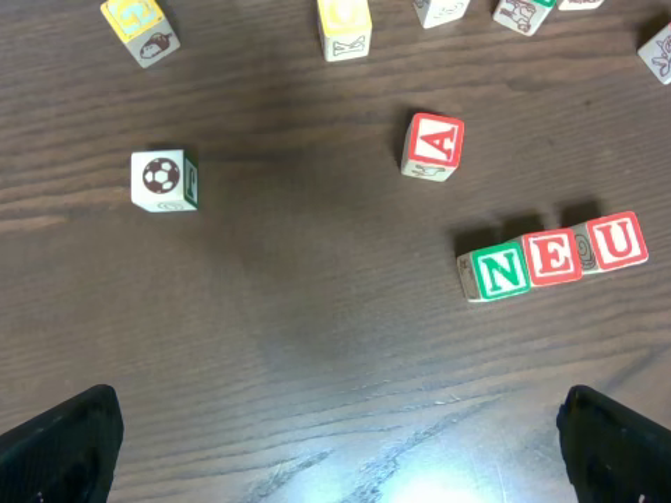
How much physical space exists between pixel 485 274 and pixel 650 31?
8.52 inches

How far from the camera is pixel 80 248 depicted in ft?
0.928

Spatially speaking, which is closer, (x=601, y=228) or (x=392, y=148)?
(x=601, y=228)

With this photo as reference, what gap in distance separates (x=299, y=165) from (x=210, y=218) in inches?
2.59

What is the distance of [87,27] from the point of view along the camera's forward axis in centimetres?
30.2

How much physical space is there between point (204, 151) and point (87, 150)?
2.98 inches

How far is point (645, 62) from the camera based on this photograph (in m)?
0.304

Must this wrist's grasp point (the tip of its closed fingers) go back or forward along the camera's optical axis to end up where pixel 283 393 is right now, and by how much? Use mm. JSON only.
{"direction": "forward", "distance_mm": 178}

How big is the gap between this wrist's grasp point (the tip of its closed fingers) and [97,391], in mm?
48

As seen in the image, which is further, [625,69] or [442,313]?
[625,69]

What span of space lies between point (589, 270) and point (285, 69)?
8.88 inches

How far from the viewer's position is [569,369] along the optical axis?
27.8 cm

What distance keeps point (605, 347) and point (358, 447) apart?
16.5 cm

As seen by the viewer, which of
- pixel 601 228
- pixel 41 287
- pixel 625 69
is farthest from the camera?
pixel 625 69

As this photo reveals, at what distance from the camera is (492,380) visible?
276 mm

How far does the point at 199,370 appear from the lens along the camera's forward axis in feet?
0.901

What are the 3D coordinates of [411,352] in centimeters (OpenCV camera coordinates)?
(4.6, 6.2, 27.8)

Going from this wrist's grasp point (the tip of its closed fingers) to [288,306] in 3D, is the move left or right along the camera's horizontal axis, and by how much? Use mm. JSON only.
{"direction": "left", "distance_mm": 28}

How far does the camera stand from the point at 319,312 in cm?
28.0

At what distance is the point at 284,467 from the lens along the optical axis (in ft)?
0.879

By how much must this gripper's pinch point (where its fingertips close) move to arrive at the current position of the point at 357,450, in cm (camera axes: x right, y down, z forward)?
(1.4, 8.5, 17.5)

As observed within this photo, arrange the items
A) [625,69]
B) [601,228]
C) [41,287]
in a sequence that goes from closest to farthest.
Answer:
[601,228], [41,287], [625,69]

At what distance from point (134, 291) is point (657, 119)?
0.358 metres

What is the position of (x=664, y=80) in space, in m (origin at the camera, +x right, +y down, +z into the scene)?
(0.219, -0.114, 0.299)

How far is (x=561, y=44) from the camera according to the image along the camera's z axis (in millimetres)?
305

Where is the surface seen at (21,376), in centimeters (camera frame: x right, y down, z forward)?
(-19.0, 7.6, 27.3)
